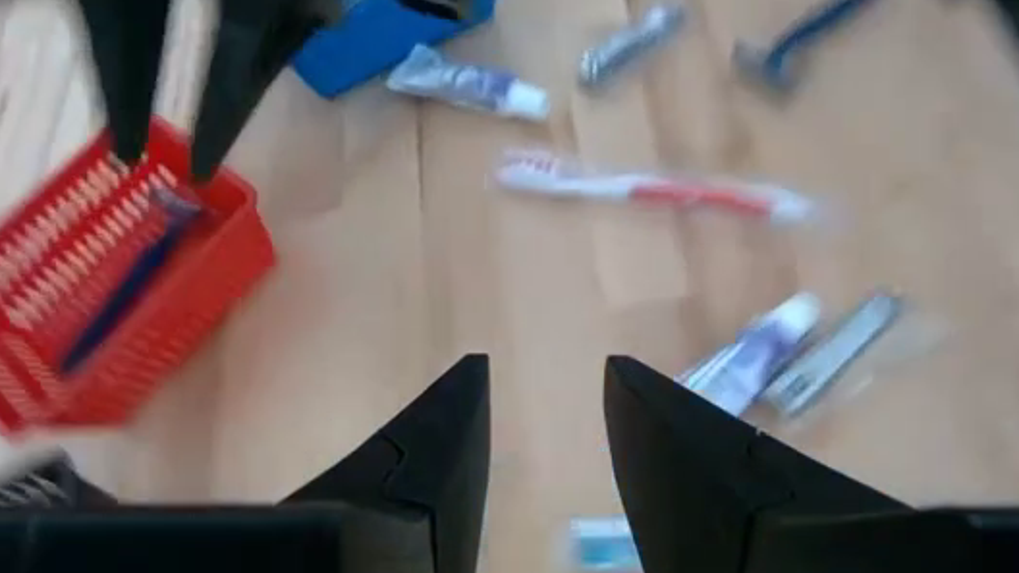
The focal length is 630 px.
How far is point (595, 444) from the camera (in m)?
0.283
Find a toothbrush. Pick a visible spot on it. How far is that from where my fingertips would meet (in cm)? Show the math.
Where the fingertips would meet: pixel (551, 389), depth: about 11.0 cm
Toothbrush: pixel (533, 170), depth: about 33.8 cm
Forward = object depth - fingertip depth = 33.8 - 11.0 = 22.8 cm
Right of the fingertips: about 1.2 cm
Down from the fingertips: about -7.8 cm
Total distance = sqrt(forward^2 + right^2 + down^2) = sqrt(22.8^2 + 1.2^2 + (-7.8)^2) = 24.1 cm
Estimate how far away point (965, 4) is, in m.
0.350
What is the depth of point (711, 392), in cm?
26.9
